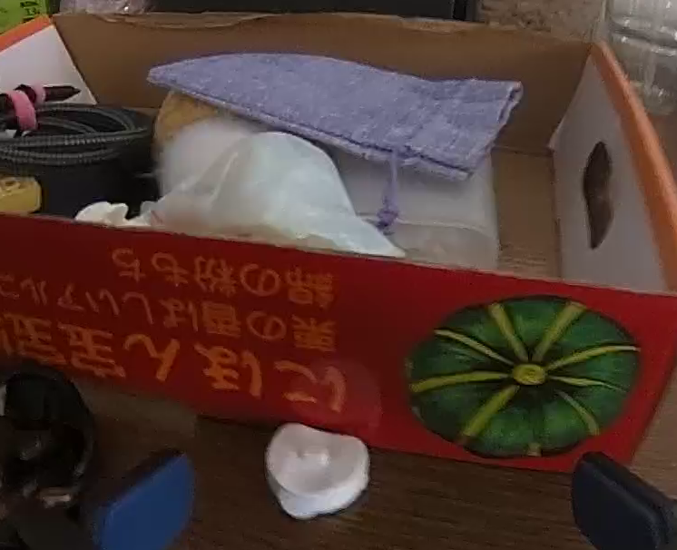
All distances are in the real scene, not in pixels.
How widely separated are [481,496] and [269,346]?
73mm

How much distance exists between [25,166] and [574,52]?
10.55 inches

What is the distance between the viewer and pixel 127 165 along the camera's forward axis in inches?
10.98

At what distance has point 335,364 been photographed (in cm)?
17.5

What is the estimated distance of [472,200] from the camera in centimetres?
23.4

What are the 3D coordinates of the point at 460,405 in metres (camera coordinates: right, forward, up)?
(0.032, 0.174, -0.034)

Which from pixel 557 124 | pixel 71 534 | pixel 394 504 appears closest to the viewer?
pixel 71 534

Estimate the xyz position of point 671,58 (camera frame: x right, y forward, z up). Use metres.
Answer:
(0.231, 0.416, 0.155)

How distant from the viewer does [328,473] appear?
0.177 meters

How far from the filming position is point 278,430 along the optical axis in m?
0.201

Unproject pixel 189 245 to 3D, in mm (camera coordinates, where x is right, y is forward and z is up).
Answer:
(-36, 161, 7)

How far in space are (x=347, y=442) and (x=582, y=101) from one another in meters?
0.225

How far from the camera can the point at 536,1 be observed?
466 mm

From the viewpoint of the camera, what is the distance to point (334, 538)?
0.561 ft

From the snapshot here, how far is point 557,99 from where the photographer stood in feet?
1.120

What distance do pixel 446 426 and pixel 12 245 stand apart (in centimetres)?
13.2

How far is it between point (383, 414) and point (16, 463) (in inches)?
4.16

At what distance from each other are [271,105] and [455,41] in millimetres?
131

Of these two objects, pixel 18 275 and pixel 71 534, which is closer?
pixel 71 534

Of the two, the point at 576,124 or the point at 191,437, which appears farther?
the point at 576,124

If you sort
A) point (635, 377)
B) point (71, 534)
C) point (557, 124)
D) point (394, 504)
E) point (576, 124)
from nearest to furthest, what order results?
point (71, 534) → point (635, 377) → point (394, 504) → point (576, 124) → point (557, 124)

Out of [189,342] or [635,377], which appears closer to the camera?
[635,377]

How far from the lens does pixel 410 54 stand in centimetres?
34.4
